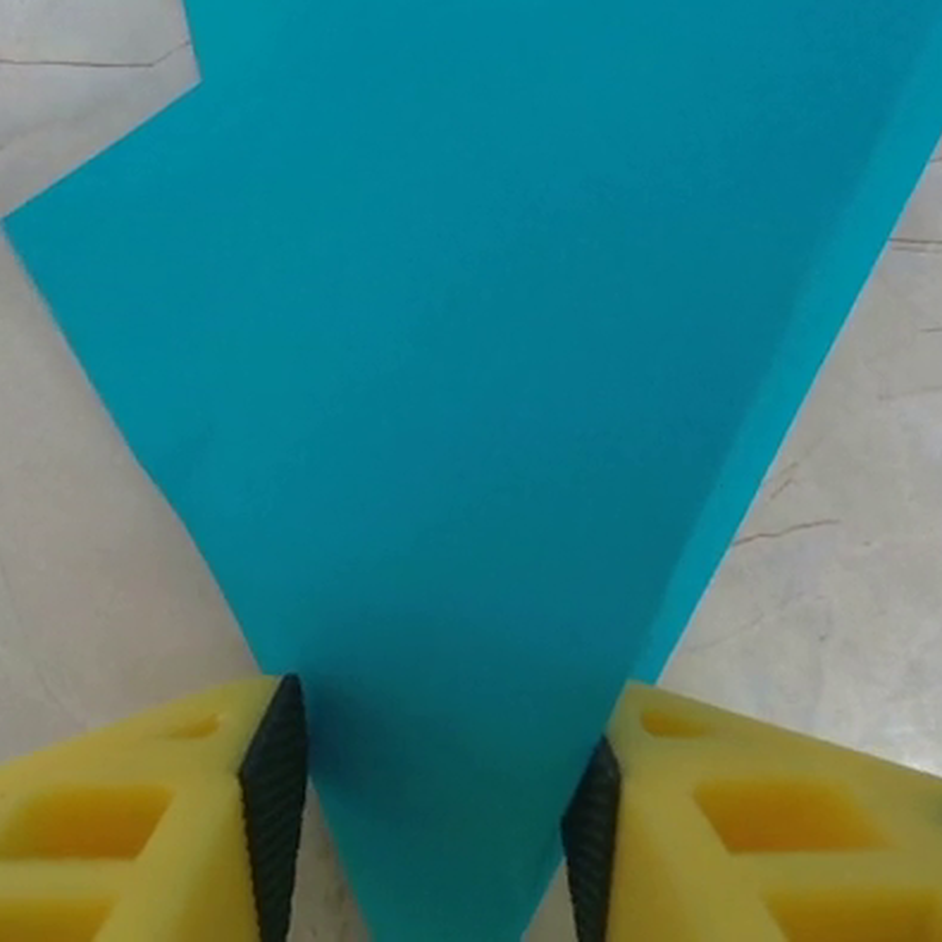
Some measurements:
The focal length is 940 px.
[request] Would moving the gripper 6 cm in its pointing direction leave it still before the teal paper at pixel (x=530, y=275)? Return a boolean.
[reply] false
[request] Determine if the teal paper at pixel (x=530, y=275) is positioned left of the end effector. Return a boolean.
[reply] false
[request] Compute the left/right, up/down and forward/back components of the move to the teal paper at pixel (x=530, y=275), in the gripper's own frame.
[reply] right 1.1 cm, up 3.8 cm, forward 2.6 cm
